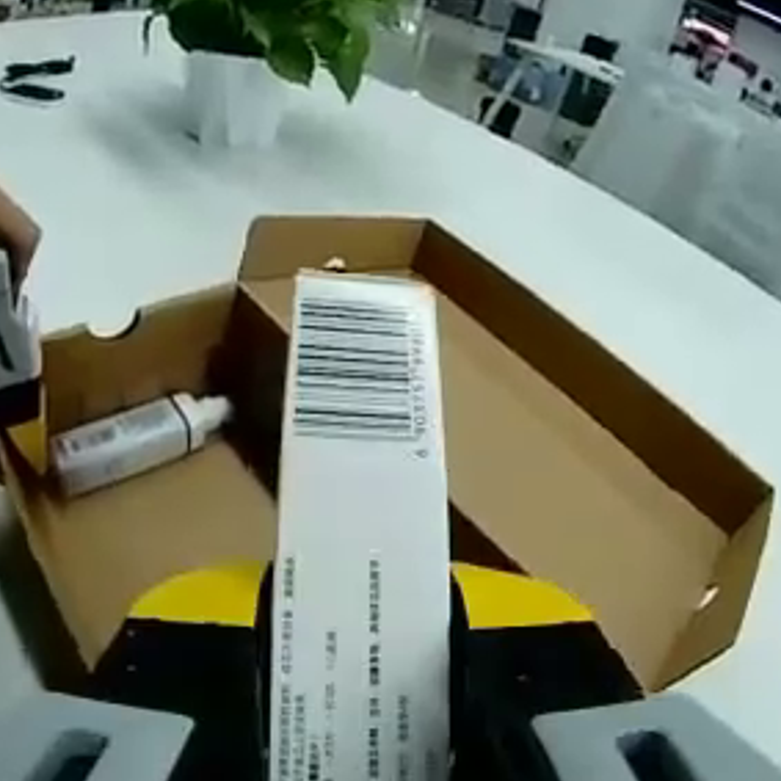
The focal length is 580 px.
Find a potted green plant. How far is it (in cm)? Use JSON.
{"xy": [271, 4], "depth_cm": 61.1}
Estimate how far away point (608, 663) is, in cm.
6.8
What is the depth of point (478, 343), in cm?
36.3
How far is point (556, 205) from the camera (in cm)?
79.1
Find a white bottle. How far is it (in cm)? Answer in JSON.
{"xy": [111, 448], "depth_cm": 29.0}
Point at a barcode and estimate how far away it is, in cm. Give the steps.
Pixel: (357, 343)
Edge pixels: (295, 364), (413, 372)
Apparent size = √((413 - 295)² + (372 - 364)²) = 118 px
Real size ≈ 2.1 cm
Depth = focal length × real size / apparent size = 580 × 2.1 / 118 = 10.3 cm
